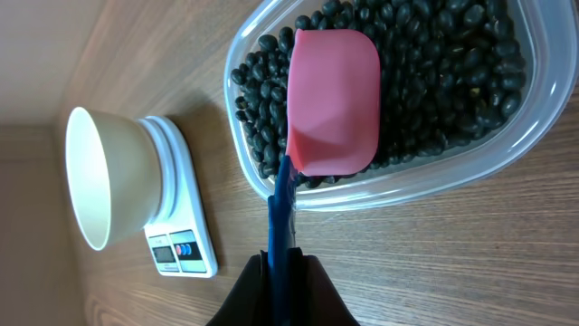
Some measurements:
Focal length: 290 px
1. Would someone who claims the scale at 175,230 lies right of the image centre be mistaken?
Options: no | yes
yes
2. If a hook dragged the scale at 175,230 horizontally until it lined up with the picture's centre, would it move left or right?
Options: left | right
right
